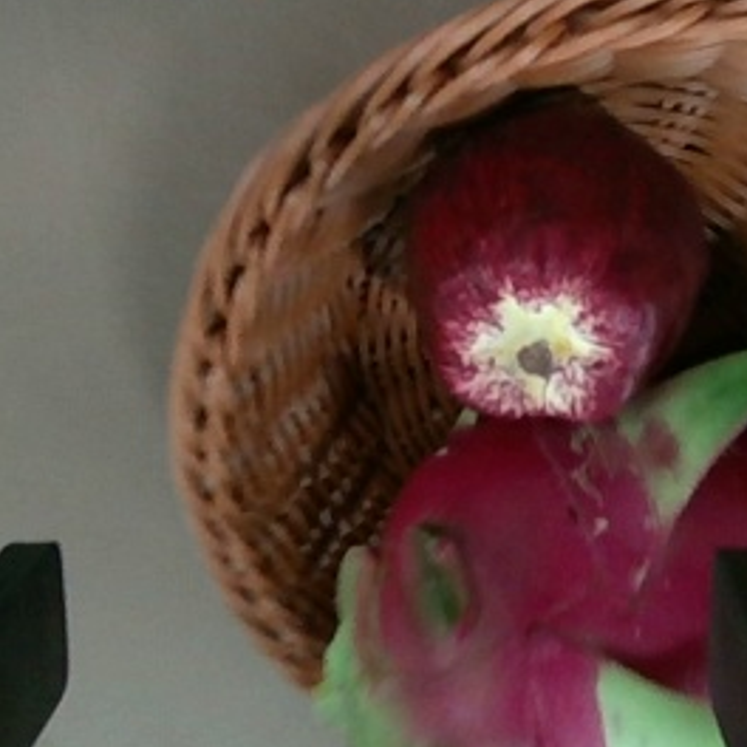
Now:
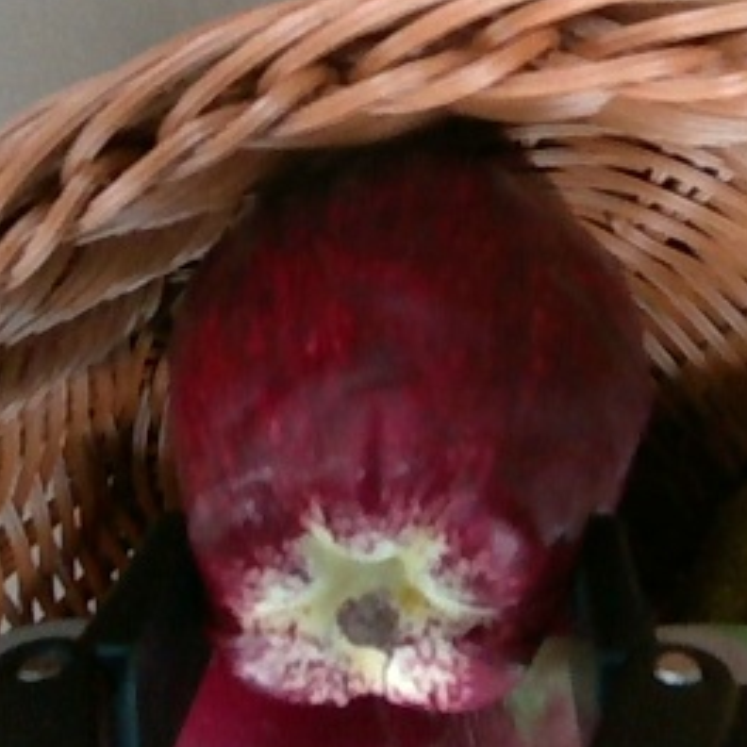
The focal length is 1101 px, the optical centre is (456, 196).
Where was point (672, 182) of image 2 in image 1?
[677, 106]
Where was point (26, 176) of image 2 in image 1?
[294, 165]
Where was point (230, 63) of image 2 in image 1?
[390, 80]
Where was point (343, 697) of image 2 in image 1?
[520, 409]
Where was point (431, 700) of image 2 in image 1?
[571, 409]
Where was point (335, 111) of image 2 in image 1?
[452, 93]
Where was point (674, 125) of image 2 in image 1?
[661, 65]
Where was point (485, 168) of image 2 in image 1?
[545, 112]
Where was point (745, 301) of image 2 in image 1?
out of view
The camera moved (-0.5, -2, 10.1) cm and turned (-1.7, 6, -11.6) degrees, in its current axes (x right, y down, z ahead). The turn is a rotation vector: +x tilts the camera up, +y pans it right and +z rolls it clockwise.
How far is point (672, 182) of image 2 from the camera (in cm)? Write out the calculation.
Match in image 1: (677, 106)
Lens distortion: small
Without the rotation = (677, 106) rotated by (1.7, -6, 11.6) degrees = (577, 109)
Parallax in x = 577 - 672 = -95 px
Pixels from centre = 577 - 456 = 121 px
Depth = (focal length * move right - pixels from centre * move ahead) / parallax = (1101 * (-0.5) - 121 * 10.1) / (-95) = (-550.5 - 1222.1) / (-95) = -1772.6 / (-95) = 18.7 cm
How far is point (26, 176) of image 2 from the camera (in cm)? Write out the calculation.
Match in image 1: (294, 165)
Lens distortion: small
Without the rotation = (294, 165) rotated by (1.7, -6, 11.6) degrees = (188, 87)
Parallax in x = 188 - 26 = 162 px
Pixels from centre = 188 - 456 = -268 px
Depth = (focal length * move right - pixels from centre * move ahead) / parallax = (1101 * (-0.5) - (-268) * 10.1) / 162 = (-550.5 - (-2706.8)) / 162 = 2156.3 / 162 = 13.3 cm
